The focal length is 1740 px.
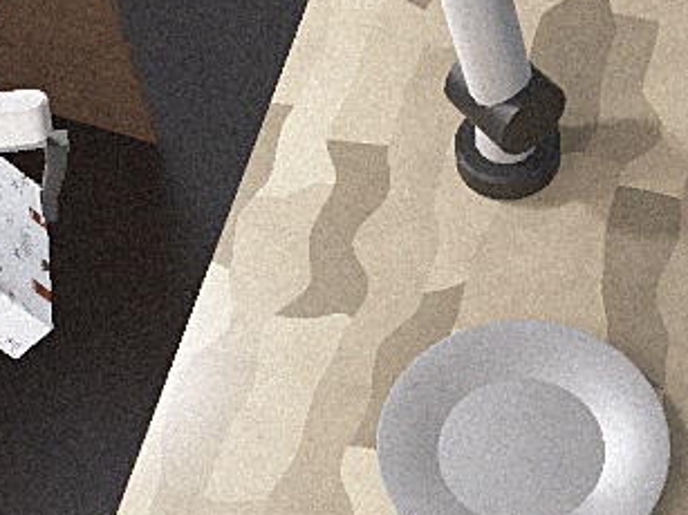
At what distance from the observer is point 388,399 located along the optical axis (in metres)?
1.538

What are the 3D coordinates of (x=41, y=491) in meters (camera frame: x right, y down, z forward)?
(-0.442, 0.343, 2.518)

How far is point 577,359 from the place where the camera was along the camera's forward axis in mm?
1547

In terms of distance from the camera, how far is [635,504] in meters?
1.462

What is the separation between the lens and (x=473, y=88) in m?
1.557

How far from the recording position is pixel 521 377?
1552mm

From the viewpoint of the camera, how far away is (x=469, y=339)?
156.5 centimetres

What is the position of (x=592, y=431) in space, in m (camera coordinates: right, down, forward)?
(0.213, 0.149, 1.516)

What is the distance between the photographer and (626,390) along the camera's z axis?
1.523m

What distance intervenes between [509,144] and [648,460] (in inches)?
12.16

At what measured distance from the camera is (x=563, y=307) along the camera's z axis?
1.591 metres
